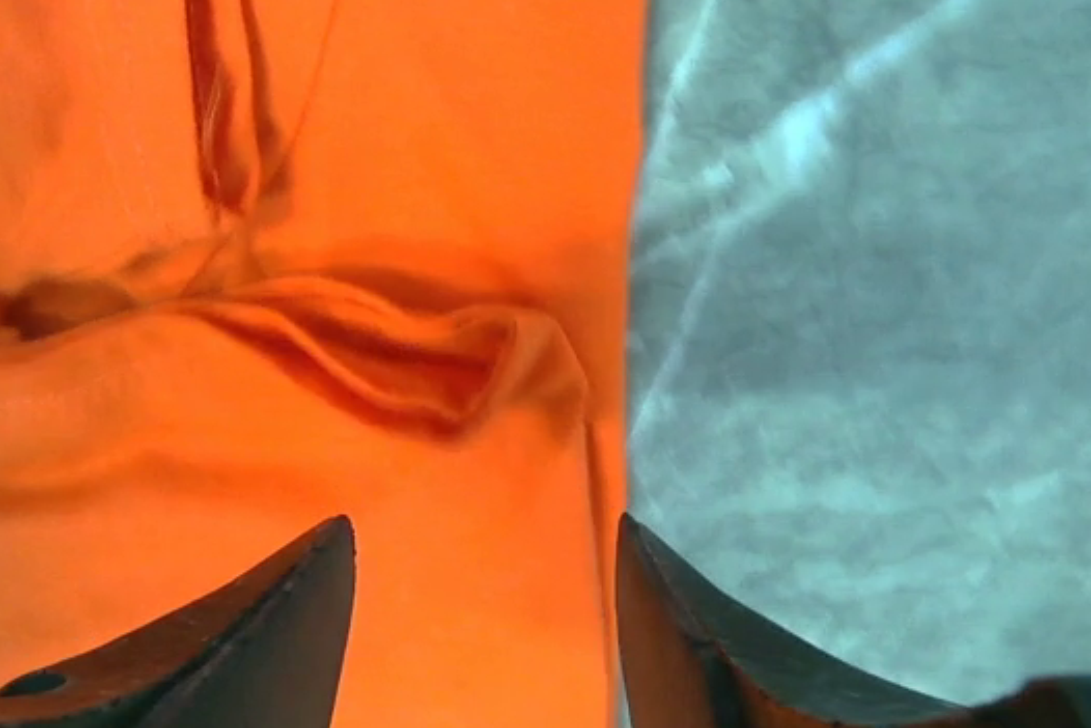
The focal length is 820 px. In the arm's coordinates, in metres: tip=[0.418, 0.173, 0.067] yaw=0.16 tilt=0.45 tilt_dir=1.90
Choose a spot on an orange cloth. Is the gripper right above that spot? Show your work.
Orange cloth: at (229, 243)
Going straight down, the gripper lands at: (502, 448)
Gap right in the picture ≈ -0.058 m
Gap up in the picture ≈ 0.045 m
Picture right, in the arm's axes = (cos(yaw), sin(yaw)) = (cos(0.16), sin(0.16)) = (0.987, 0.159)
Picture up, in the arm's axes = (-sin(yaw), cos(yaw)) = (-0.159, 0.987)
Move = gap right × picture right + gap up × picture up = -0.058 × (0.987, 0.159) + 0.045 × (-0.159, 0.987) = (-0.064, 0.035) m
New position = tip + move = (0.418, 0.173) + (-0.064, 0.035) = (0.354, 0.208) m
Length of the move = √((-0.064)² + 0.035²) = 0.073 m
Lined up (within 0.02 m)? 0.073 ≥ 0.02, so no
